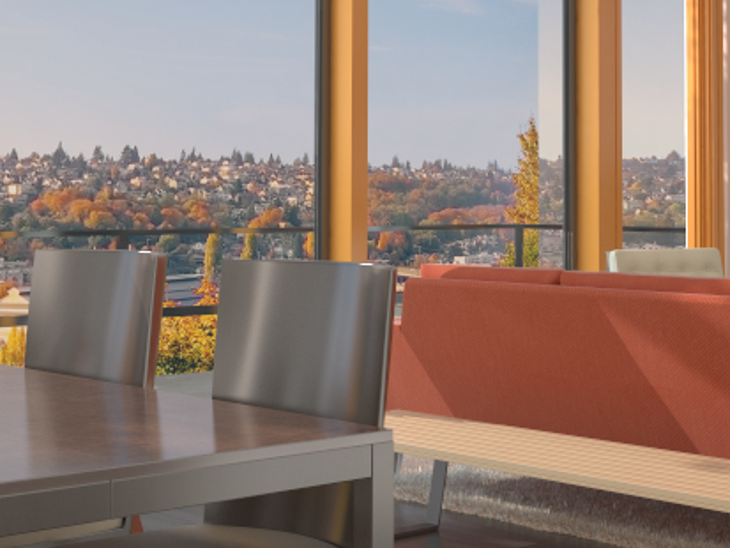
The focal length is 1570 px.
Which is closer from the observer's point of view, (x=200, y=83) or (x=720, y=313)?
(x=720, y=313)

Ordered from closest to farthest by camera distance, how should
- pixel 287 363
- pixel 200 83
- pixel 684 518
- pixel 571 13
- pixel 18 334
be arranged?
pixel 287 363, pixel 684 518, pixel 18 334, pixel 200 83, pixel 571 13

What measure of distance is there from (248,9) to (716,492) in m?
4.35

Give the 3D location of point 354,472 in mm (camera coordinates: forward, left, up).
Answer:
(2540, 17, -314)

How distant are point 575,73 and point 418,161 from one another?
4.57 ft

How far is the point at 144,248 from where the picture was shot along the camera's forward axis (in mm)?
7306

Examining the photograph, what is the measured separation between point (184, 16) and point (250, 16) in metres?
0.40

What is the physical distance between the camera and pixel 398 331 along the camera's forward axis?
5.60 m

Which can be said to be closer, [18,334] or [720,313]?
[720,313]

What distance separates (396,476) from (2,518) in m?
3.79

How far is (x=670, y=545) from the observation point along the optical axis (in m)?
4.88

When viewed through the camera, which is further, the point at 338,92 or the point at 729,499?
the point at 338,92

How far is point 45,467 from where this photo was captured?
222 cm

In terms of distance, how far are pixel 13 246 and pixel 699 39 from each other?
16.5 ft

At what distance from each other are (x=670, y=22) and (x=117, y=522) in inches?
289

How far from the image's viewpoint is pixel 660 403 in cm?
481

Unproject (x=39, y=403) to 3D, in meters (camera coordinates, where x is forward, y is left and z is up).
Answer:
(2.88, 0.59, -0.23)

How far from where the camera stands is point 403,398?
567 centimetres

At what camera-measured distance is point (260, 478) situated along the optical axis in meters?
2.41

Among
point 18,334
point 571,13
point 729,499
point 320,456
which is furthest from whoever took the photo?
point 571,13

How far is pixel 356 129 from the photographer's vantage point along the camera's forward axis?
25.9 feet

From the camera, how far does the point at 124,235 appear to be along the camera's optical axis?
7230mm

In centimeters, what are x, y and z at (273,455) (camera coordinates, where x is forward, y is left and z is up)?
(243, 14, -27)
